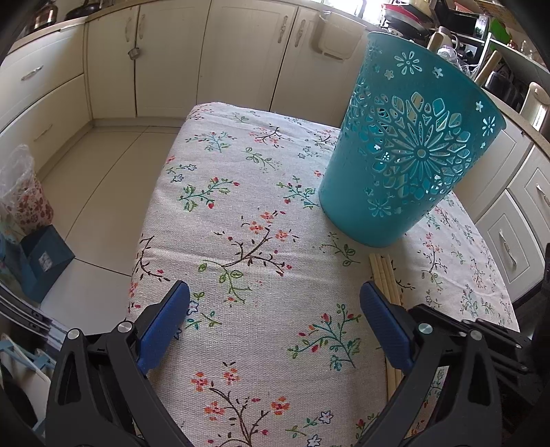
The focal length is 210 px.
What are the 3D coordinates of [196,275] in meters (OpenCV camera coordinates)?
(-0.048, 0.032, 0.122)

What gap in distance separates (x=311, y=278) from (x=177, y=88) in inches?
42.06

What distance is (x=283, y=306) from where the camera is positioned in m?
0.125

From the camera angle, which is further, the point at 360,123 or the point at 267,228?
the point at 267,228

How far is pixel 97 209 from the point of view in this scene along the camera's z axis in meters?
0.576

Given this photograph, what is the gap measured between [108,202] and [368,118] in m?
0.834

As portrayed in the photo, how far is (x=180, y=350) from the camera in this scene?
0.299ft

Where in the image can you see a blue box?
(45, 258)

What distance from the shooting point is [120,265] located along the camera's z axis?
0.492 m

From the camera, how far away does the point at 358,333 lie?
0.399 ft

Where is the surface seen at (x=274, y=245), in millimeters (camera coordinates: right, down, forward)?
(1, 16, 153)

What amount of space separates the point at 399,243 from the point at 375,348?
0.115 metres

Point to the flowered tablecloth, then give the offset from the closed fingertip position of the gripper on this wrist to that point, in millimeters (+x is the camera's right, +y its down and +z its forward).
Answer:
(261, 193), offset (-10, -61, 53)

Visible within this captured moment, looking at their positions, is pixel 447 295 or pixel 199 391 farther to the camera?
pixel 447 295

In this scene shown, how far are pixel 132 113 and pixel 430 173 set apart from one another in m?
1.287

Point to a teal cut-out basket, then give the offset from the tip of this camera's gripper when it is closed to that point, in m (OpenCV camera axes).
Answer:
[409,148], offset (0.082, -0.080, -0.028)

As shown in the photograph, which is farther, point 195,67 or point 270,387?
point 195,67

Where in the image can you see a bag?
(21,193)

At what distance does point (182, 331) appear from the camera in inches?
3.87

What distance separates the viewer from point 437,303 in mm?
150

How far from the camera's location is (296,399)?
8.7cm
